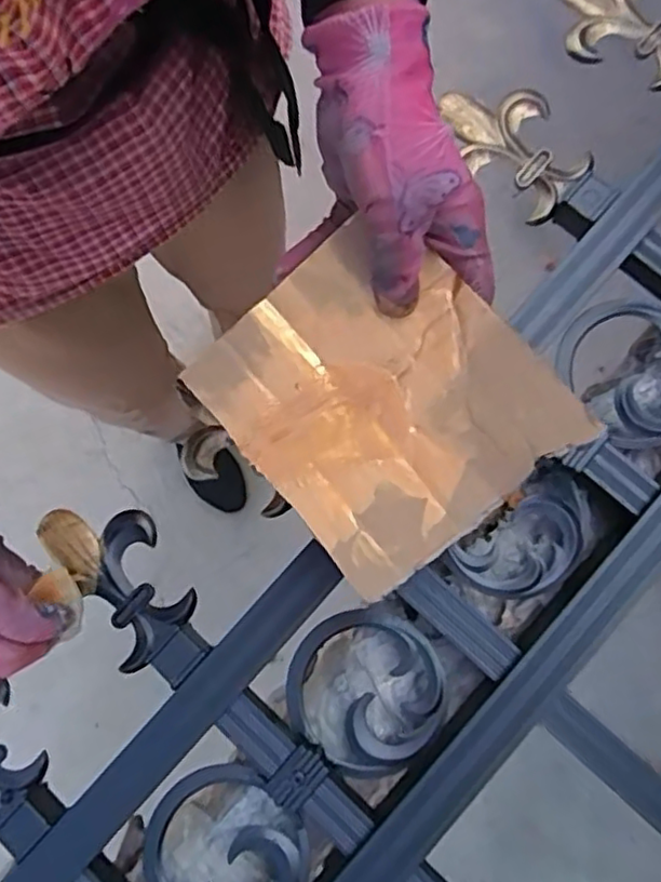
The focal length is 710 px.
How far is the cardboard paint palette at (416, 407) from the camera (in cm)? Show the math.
Endpoints: (287, 278), (486, 518)
True span ≈ 15.4 cm
Span in pixels = √((486 − 287)² + (518 − 278)²) = 312 px
Depth = focal length × true span ÷ span in pixels = 710 × 15.4 ÷ 312 = 35.0 cm
